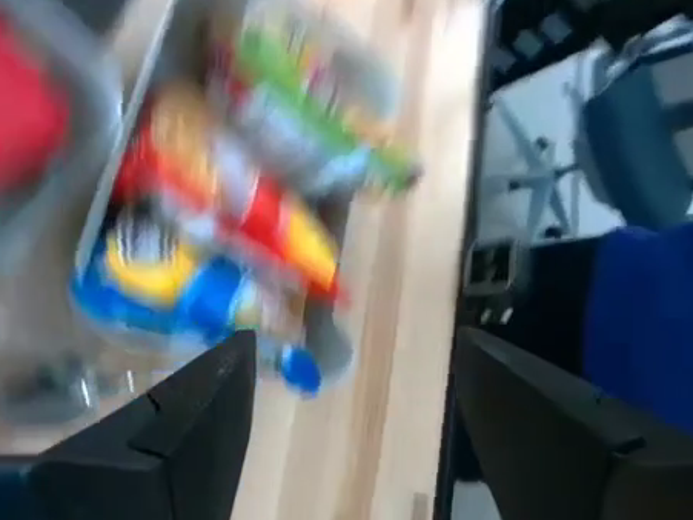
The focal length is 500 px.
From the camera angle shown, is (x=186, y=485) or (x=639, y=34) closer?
(x=186, y=485)

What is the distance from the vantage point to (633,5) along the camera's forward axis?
0.673 metres

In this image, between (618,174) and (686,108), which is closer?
(618,174)

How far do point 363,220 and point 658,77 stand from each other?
6.066 ft

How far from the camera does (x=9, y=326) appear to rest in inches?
8.84

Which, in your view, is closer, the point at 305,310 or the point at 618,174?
the point at 305,310

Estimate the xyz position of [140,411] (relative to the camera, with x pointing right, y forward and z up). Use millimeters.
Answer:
(-29, 67, -21)

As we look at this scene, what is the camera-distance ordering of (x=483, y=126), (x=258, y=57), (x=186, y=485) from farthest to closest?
(x=483, y=126) > (x=258, y=57) > (x=186, y=485)

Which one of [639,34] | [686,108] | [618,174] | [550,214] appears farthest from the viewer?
[550,214]

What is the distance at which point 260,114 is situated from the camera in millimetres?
215

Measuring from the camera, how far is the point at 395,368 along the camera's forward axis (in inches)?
14.88

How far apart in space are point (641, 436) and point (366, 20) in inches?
16.47

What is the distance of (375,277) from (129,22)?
0.768 ft

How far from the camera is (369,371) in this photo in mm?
361

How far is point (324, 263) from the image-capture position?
0.224 meters

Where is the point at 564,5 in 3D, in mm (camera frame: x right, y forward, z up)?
(283, 665, 331)

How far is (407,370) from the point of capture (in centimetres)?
38.5

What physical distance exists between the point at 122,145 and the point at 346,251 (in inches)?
7.80

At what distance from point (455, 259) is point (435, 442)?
0.502 ft

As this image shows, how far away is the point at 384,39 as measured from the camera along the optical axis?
429 mm

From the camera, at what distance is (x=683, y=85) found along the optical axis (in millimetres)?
1739

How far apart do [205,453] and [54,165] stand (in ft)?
0.510

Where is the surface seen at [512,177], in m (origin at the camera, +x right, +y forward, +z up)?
(0.621, 1.920, 0.310)
